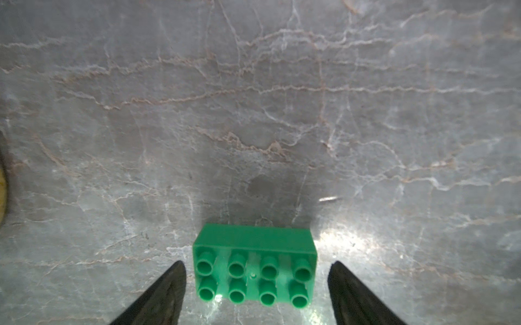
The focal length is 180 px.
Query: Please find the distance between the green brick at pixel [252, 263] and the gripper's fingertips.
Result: Around 0.8 centimeters
